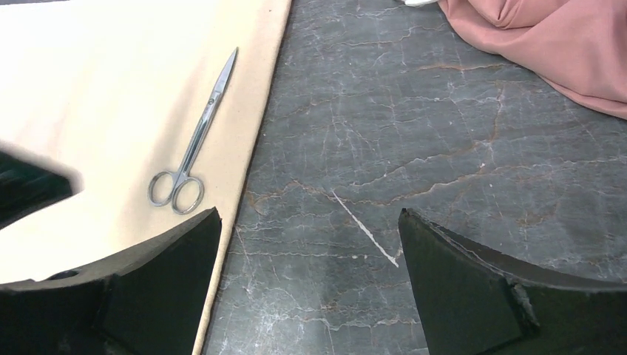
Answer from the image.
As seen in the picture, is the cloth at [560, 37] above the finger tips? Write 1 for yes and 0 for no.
1.
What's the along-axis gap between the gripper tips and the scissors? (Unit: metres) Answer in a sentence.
It's 0.089 m.
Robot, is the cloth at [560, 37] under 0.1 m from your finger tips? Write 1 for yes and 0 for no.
0
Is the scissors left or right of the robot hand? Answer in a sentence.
It's left for the scissors.
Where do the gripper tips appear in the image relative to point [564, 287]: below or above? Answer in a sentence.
The gripper tips appear above point [564, 287] in the image.
